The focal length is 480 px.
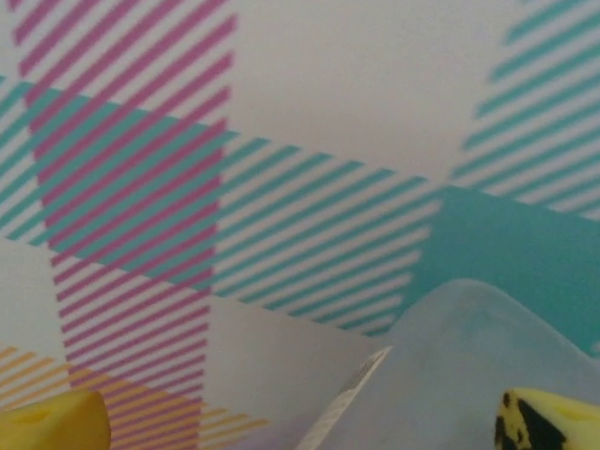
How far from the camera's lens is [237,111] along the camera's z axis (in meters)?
0.180

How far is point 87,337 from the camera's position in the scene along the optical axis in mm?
268

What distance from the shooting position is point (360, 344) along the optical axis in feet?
0.758

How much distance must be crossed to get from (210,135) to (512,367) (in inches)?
6.42

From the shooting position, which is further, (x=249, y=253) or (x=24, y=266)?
(x=24, y=266)

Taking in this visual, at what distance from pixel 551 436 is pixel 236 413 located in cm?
23.2

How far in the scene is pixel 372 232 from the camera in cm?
19.7

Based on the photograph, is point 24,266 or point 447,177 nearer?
point 447,177

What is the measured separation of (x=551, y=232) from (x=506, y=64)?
0.223 feet

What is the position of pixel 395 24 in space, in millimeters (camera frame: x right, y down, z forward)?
(31, -65, 154)

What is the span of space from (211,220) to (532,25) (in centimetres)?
14.0

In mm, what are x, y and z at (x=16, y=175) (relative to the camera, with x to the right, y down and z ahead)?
(-131, -23, 216)

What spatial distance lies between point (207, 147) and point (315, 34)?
62 mm

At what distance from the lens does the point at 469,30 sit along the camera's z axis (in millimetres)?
151

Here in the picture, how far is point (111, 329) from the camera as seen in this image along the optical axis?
26.1cm

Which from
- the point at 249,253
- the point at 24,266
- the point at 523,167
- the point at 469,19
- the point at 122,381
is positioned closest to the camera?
the point at 469,19

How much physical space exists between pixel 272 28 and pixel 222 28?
0.018m

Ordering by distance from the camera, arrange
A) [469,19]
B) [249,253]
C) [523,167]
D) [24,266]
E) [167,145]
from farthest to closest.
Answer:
[24,266] > [249,253] > [167,145] > [523,167] > [469,19]

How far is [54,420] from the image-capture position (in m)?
0.076

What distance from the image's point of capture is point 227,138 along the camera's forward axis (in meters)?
0.186

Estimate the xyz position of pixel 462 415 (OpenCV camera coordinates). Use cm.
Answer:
(7.1, 8.3, 20.4)

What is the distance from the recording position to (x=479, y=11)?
148mm

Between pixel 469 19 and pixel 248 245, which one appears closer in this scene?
pixel 469 19
